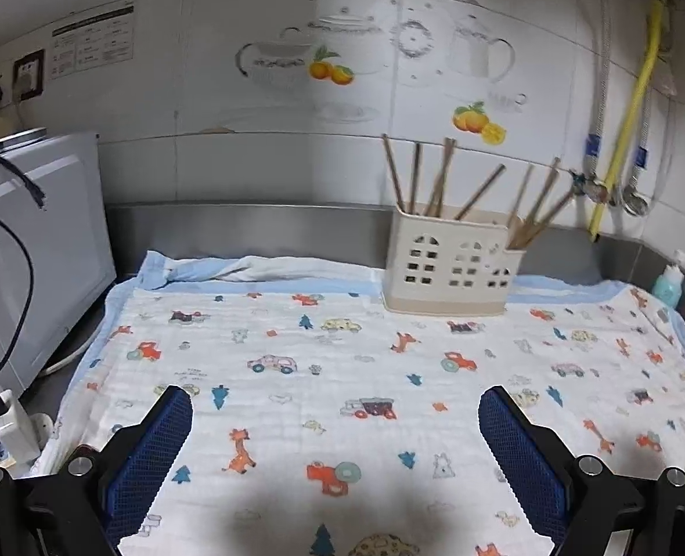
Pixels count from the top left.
How far does the camera sit from the surface at 208,554?
a. 13.0 in
b. 23.2 in
c. 7.3 in
-> c
Guess how far the surface at 86,234 is from the lens.
a. 66.8 in
b. 15.5 in
c. 41.1 in
d. 25.3 in
-> b
Can you tell how far the surface at 176,221 is from the camera?
a. 6.1 in
b. 11.0 in
c. 20.2 in
d. 3.3 in
-> c
What distance separates the surface at 77,211 from the camera?
a. 6.7 in
b. 14.4 in
-> b
Quick one: the surface at 186,486 or the surface at 334,115, which is farther out from the camera?
a. the surface at 186,486
b. the surface at 334,115
-> b
The surface at 86,234 from the surface at 186,486, distance?
a. 24.5 in
b. 14.1 in
-> b
What's the depth to the surface at 538,190?
a. 22.4 in
b. 49.1 in
-> a
